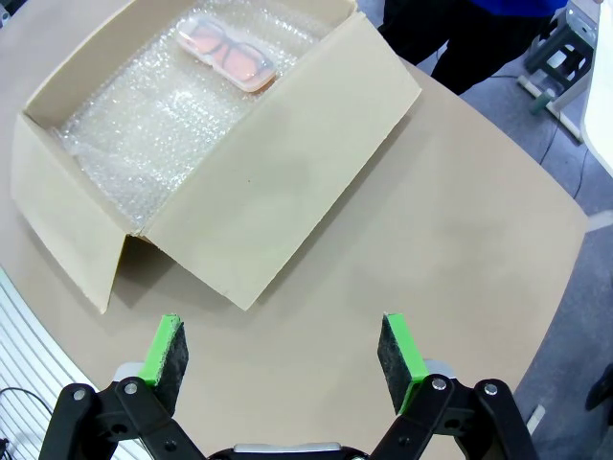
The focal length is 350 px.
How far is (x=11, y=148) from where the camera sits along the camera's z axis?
0.40m

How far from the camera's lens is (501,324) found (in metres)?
0.38

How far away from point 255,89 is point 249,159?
0.435ft

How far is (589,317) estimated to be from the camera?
1194 mm

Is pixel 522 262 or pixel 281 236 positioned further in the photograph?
pixel 522 262

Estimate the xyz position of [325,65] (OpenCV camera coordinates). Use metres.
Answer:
(0.019, -0.180, 0.337)

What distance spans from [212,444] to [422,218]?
0.36 m

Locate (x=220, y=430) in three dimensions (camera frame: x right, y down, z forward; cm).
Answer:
(-9.9, 22.2, 34.8)

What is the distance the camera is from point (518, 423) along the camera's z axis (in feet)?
0.24

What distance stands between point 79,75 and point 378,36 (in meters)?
0.39

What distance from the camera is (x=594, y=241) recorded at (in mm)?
1260

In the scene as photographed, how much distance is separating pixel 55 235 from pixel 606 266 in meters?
1.98

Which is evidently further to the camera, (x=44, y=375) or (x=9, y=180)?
(x=9, y=180)

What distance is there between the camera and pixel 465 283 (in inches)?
15.27

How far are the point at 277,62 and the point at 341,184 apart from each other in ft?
0.62

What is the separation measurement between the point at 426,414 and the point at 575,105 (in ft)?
6.65

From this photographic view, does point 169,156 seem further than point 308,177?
Yes

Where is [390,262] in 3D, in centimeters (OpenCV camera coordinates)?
(9.5, 2.9, 39.0)

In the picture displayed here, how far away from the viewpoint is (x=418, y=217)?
0.40m

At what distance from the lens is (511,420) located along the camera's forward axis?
74 millimetres

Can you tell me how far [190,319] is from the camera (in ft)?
1.21
